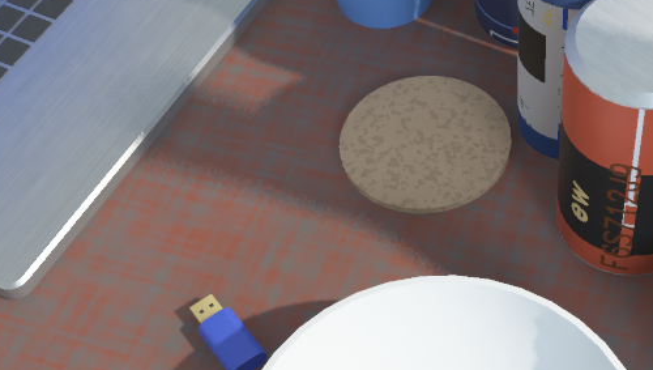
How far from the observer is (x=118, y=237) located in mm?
586

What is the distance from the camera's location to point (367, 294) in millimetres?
496

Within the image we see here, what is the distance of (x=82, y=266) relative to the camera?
57.8 centimetres

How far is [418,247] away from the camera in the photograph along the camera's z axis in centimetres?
55.9

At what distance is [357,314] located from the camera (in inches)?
19.62

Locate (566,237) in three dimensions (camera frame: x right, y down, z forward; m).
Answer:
(0.110, 0.024, 0.541)

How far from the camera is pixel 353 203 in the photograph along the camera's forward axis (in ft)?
1.904

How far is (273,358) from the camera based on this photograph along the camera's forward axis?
48.3 centimetres

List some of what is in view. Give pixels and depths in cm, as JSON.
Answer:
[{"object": "can", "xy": [640, 126], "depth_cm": 45.0}, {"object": "plug", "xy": [227, 337], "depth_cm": 53.1}, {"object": "coaster", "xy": [425, 144], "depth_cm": 59.2}]

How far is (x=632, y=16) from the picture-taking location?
0.465 metres
